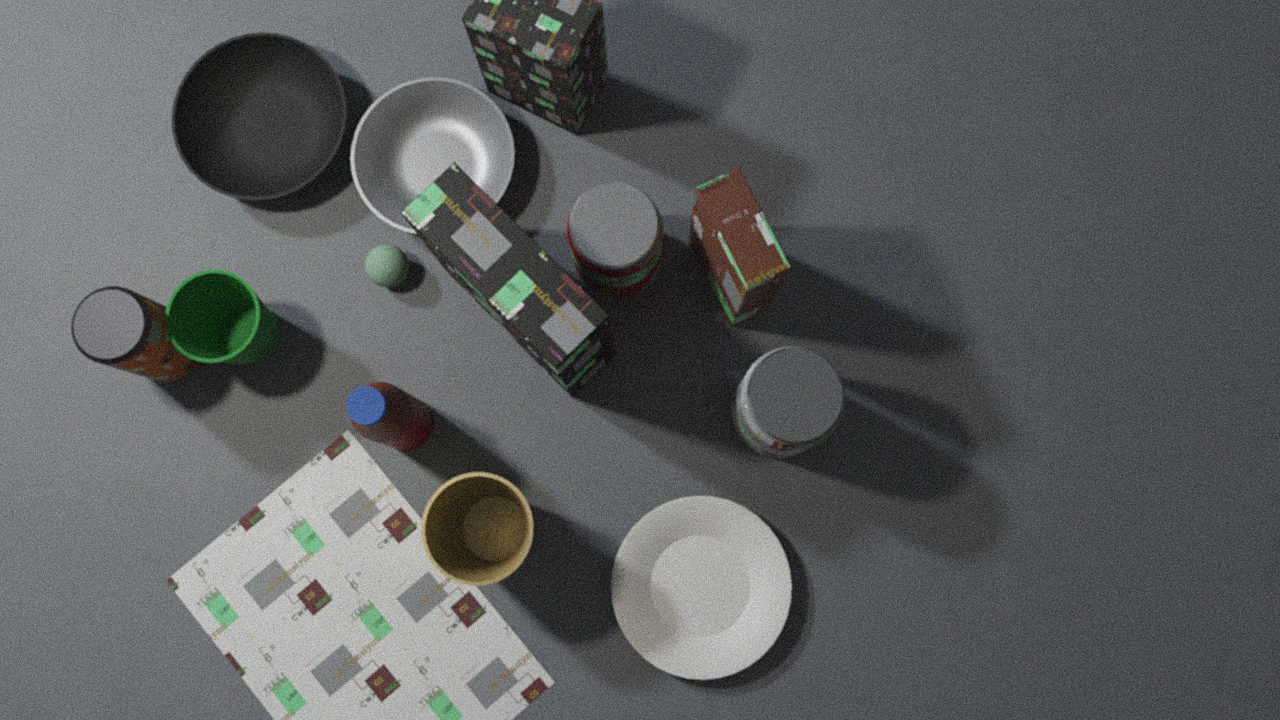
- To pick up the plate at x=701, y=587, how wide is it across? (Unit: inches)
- Approximately 6.3 inches.
